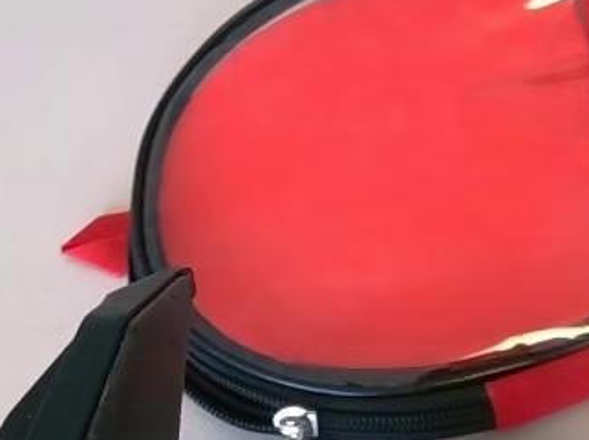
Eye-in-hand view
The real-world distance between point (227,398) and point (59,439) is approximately 0.12m.
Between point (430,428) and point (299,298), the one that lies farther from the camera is point (299,298).
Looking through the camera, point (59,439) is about 0.08m away.
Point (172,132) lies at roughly 0.25m from the camera.
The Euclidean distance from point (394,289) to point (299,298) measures 0.03m.
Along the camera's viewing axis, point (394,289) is 0.21m out.
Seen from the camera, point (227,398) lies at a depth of 0.20m.
